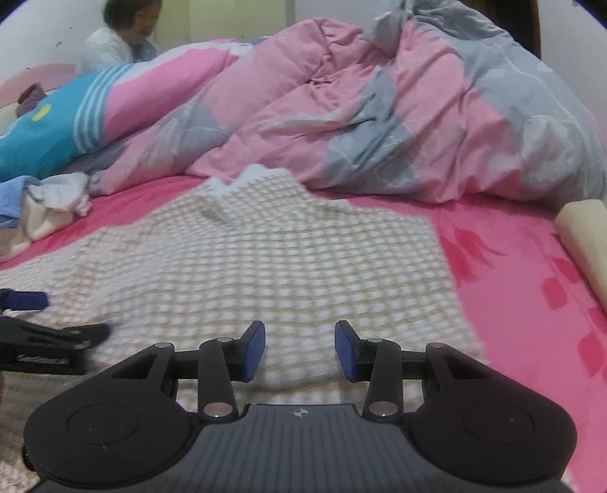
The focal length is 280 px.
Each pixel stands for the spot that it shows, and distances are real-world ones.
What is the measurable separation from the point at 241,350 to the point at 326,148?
335 mm

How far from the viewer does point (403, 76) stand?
0.35m

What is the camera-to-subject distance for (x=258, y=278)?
0.22m

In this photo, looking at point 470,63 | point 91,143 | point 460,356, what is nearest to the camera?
point 460,356

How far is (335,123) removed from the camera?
0.37 metres

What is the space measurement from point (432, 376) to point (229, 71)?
61.2 cm

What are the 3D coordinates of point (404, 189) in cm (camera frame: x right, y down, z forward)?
(13.4, -9.3, 34.5)

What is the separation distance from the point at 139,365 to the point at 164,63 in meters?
0.68

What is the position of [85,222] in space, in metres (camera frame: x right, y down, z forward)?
(-0.381, -0.068, 0.390)

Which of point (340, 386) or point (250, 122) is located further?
point (250, 122)

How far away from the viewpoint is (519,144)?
291 mm

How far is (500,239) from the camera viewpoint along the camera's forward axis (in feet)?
0.94

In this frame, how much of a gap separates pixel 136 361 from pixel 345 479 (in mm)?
69

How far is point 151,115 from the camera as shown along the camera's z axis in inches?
18.80

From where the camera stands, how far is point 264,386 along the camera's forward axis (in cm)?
14.7

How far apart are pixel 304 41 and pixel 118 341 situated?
629mm

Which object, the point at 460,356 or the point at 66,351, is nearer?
the point at 460,356

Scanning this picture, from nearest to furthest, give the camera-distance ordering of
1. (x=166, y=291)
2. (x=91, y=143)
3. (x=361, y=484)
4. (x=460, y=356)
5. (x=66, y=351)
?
1. (x=361, y=484)
2. (x=460, y=356)
3. (x=66, y=351)
4. (x=166, y=291)
5. (x=91, y=143)

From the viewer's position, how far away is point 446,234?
0.30 metres

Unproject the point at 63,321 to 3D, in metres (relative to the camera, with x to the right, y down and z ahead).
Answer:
(-0.213, 0.055, 0.183)

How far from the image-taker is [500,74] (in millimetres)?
327

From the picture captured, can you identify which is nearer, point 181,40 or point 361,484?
point 361,484

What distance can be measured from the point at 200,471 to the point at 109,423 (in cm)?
2.4
